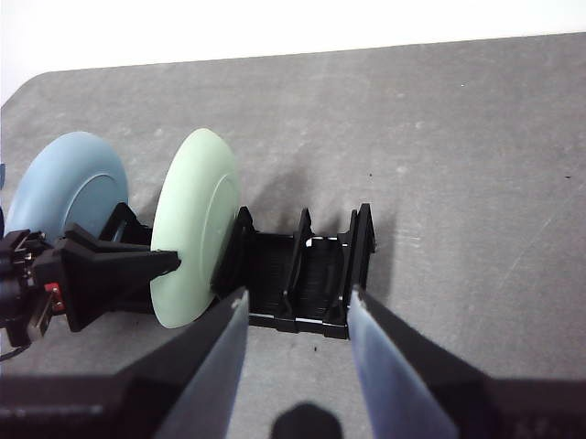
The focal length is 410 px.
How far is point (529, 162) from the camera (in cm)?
50.3
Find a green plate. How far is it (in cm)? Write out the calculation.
Position in the image: (192, 241)
Opposite edges: (165, 327), (217, 135)
Span in pixels = √((217 − 165)² + (327 − 135)²) = 199 px
Real span ≈ 17.7 cm
Depth = focal length × real span ÷ span in pixels = 410 × 17.7 ÷ 199 = 36.5 cm
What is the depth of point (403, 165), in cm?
54.6
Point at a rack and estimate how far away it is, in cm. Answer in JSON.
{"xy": [310, 274], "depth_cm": 47.1}
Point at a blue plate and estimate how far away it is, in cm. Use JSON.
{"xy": [69, 187], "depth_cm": 40.2}
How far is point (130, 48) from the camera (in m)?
0.834
